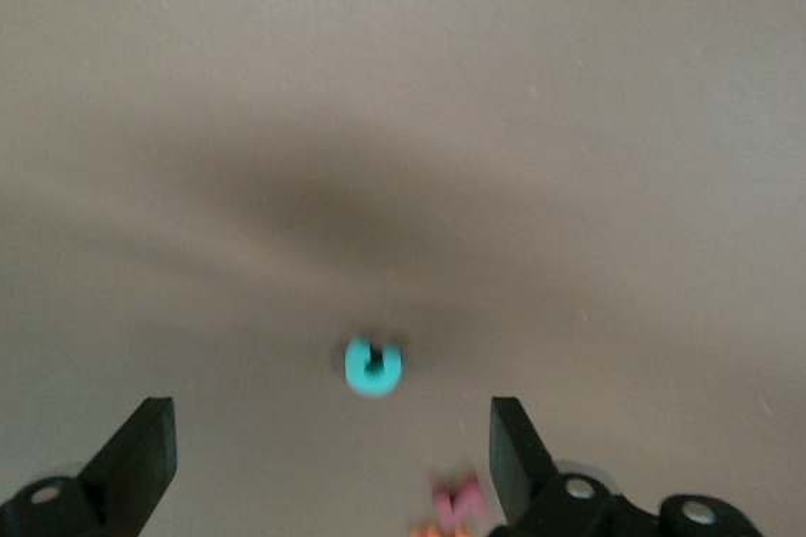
in gripper-cam coordinates, is the pink letter @ (457, 503) an up move or a down move?
Answer: Down.
Should the TCP slide left or right to align with the pink letter @ (457, 503)?
Answer: Right.
How far to go forward till I'm level with the pink letter @ (457, 503)?
Answer: 10.4 cm.
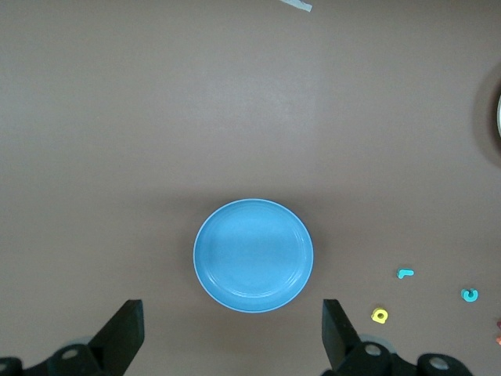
Should the TCP slide left or right to align with the blue plate @ (253, 254)?
Answer: Right.
How far to go forward till I'm level with the blue plate @ (253, 254)?
Answer: 35.0 cm.
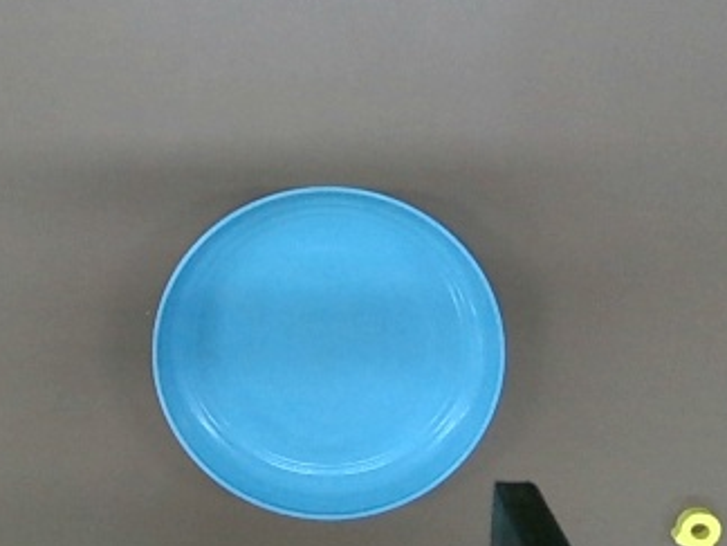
Should the TCP slide left or right to align with the blue plate @ (330, 349)?
Answer: Right.
How far to go forward till I'm level with the blue plate @ (330, 349)?
Answer: 34.0 cm.
